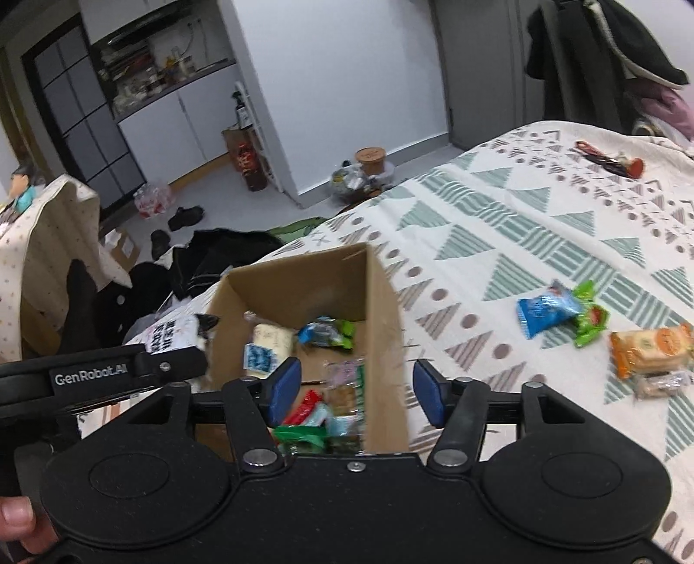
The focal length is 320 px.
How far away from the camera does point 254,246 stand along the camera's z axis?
42.09 inches

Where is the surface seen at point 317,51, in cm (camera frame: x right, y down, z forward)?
(-16.0, -96.1, 107.2)

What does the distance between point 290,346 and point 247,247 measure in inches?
31.82

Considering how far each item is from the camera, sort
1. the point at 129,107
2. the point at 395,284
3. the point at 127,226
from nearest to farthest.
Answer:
the point at 395,284
the point at 129,107
the point at 127,226

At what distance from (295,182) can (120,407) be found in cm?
124.2

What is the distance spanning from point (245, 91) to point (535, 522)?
163.6cm

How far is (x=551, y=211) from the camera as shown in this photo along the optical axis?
0.39m

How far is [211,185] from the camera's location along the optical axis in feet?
6.54

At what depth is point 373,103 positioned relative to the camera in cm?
133.2

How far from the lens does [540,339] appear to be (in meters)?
0.27

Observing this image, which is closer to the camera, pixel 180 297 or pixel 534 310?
pixel 534 310

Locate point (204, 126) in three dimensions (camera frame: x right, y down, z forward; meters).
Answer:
(-1.124, -1.182, 2.005)

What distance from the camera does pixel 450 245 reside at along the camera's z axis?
398 mm

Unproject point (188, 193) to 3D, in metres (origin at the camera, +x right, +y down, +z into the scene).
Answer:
(-1.200, -0.659, 2.029)

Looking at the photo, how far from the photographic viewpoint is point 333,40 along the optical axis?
3.501 feet

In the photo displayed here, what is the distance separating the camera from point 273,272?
305mm

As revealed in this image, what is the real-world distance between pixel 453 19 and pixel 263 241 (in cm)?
134.7

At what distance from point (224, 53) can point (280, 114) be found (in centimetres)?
173.8

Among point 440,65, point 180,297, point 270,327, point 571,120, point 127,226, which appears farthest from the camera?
point 127,226

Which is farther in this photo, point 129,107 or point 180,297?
point 129,107

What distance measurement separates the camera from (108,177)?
213.7 cm

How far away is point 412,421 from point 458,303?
0.437ft

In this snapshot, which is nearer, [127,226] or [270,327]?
[270,327]
